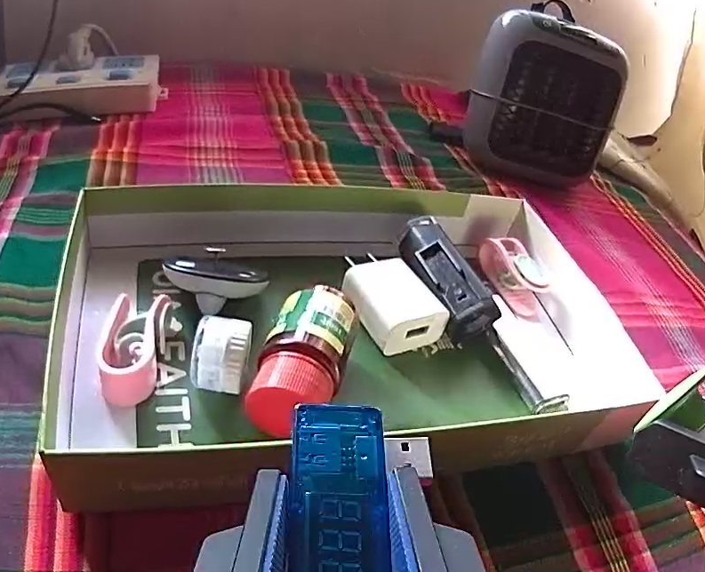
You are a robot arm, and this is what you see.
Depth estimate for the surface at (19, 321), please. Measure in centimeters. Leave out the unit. 20.8
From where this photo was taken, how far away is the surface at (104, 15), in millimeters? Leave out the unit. 429
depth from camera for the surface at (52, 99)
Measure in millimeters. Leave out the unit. 353
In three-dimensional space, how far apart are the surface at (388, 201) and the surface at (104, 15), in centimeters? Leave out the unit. 35.4
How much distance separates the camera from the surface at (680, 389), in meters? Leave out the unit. 0.145
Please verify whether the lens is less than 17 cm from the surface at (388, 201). no
